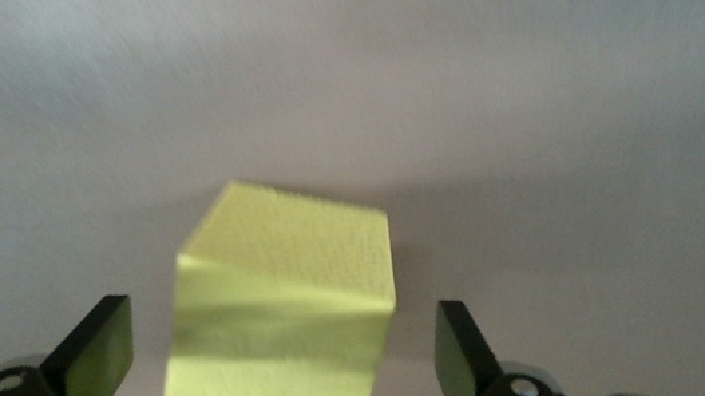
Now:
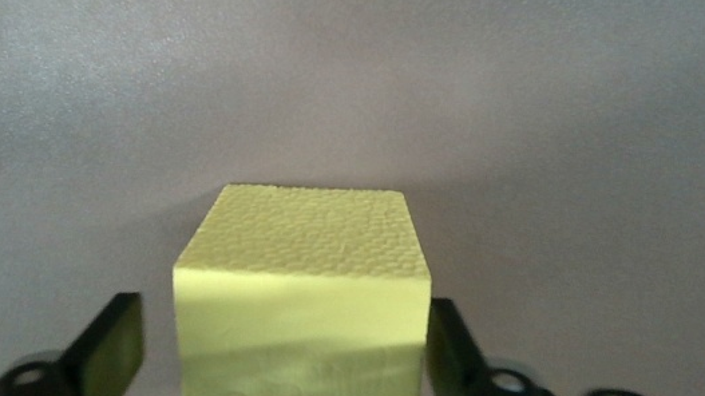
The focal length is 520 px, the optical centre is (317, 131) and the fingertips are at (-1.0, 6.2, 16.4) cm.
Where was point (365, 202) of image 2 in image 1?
[352, 218]
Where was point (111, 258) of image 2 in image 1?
[112, 242]
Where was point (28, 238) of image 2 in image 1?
[33, 214]
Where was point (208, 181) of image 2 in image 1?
[211, 173]
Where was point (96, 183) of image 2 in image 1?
[102, 169]
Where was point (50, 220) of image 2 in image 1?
[55, 199]
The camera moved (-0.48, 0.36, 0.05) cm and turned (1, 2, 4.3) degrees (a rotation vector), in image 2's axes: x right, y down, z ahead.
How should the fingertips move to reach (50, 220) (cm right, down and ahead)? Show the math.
Same point in image 1: (55, 199)
Lens distortion: small
Corrected for the turn = (55, 199) rotated by (-1, -2, -4.3) degrees = (37, 230)
Disparity in x = 37 − 50 = -13 px
Pixels from centre = 37 − 317 = -280 px
Depth = (focal length × move right − pixels from centre × move ahead) / disparity = (520 × (-0.48) − (-280) × 0.05) / (-13) = (-249.6 − (-14)) / (-13) = -235.6 / (-13) = 18.1 cm
Right of the camera = (x − centre x) × depth / focal length = (50 − 317) × 18.1 / 520 = -9.3 cm
Down from the camera = (y − centre y) × depth / focal length = (220 − 131) × 18.1 / 520 = 3.1 cm
Offset = (right, down, depth) − fingertips = (-9.3, 3.1, 18.1) − (-1.0, 6.2, 16.4) = (-8.3, -3.1, 1.7) cm
Would closing now pinch that exact spot? no
